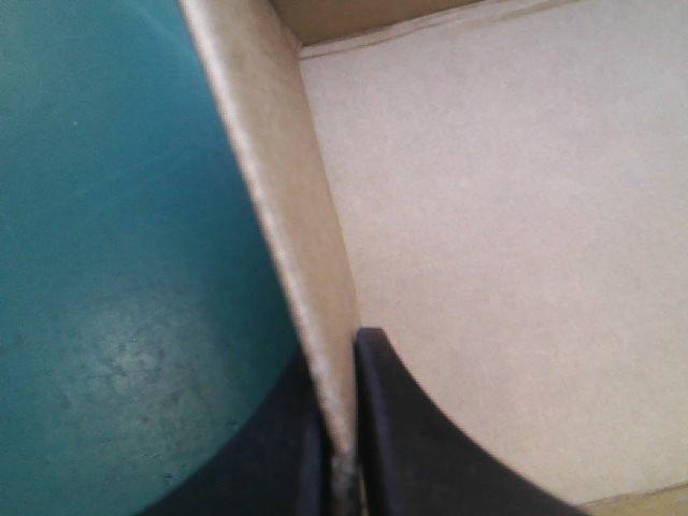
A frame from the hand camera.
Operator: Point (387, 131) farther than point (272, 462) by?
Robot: Point (387, 131) is farther by 3.9 in.
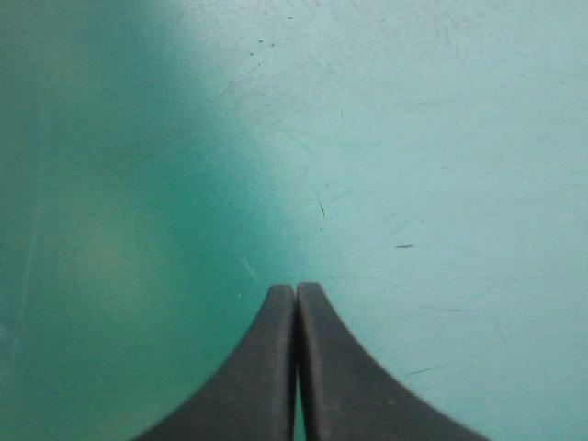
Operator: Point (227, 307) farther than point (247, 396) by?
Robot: Point (227, 307) is farther by 6.7 in.
